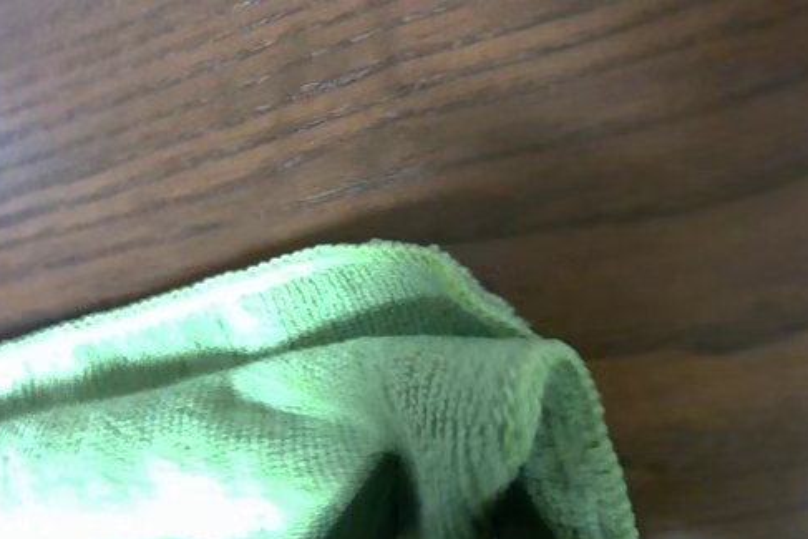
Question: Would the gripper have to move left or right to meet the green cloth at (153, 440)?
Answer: left

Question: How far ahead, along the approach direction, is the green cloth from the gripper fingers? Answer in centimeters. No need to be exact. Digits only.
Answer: 2

